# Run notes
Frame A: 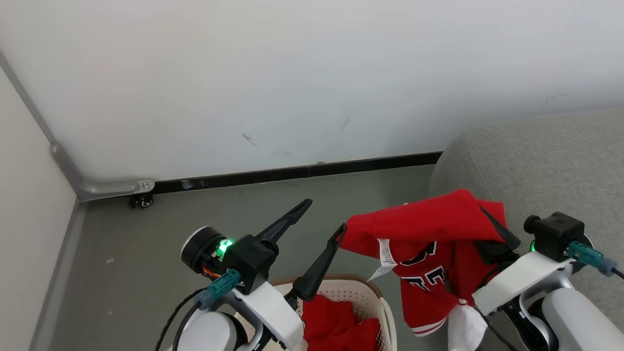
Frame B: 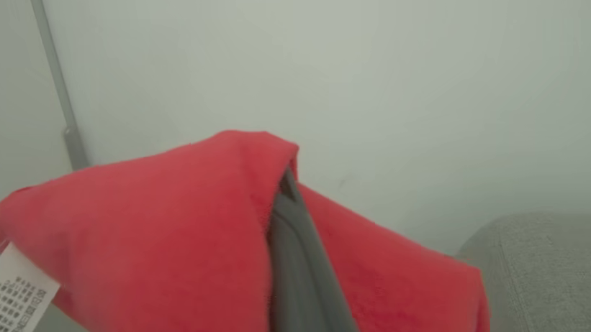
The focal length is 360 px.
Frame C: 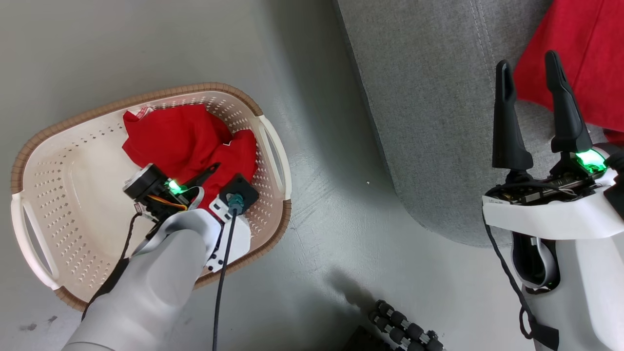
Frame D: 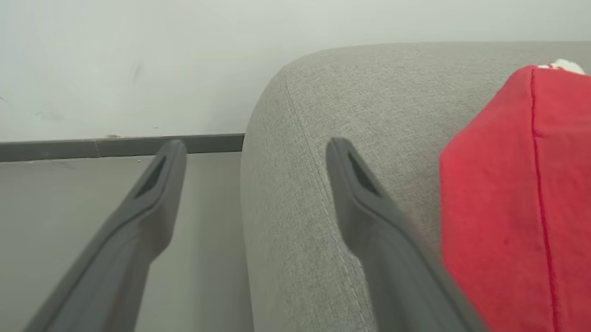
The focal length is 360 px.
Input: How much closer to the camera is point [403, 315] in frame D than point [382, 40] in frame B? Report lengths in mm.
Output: 578 mm.
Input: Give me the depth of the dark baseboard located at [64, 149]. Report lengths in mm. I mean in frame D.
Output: About 672 mm.
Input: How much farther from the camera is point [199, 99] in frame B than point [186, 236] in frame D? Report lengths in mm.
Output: 199 mm.
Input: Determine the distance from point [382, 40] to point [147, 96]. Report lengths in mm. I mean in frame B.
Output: About 539 mm.
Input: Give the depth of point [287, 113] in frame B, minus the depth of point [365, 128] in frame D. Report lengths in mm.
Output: 485 mm.
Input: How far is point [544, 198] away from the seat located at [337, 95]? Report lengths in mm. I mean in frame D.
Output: About 186 mm.
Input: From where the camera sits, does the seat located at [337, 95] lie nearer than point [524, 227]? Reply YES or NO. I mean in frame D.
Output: NO.
